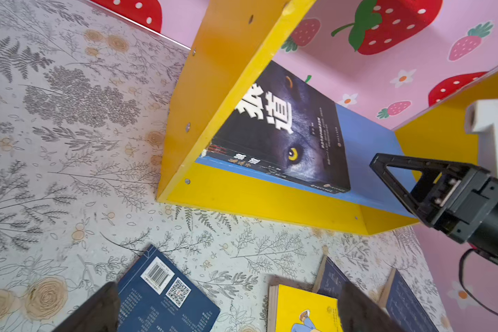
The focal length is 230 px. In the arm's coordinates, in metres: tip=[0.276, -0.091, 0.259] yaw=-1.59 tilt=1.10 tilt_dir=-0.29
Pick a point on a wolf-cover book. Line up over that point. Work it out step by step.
Wolf-cover book: pixel (288, 134)
Going straight down, the gripper lands at: (133, 313)
Offset right in the image ~ 0.125 m
Offset up in the image ~ 0.176 m
Image right, in the arm's axes = (cos(yaw), sin(yaw)) = (cos(-1.59), sin(-1.59)) = (-0.019, -1.000)
Image up, in the arm's axes = (-sin(yaw), cos(yaw)) = (1.000, -0.019)
Move = offset right * image right + offset up * image up = 0.125 * (-0.019, -1.000) + 0.176 * (1.000, -0.019) = (0.174, -0.128) m
New position = tip + move = (0.276, -0.091) + (0.174, -0.128) = (0.450, -0.219) m
Distance to move = sqrt(0.174**2 + (-0.128)**2) = 0.216 m
Lined up before moving (within 0.02 m)? 0.216 >= 0.02, so no
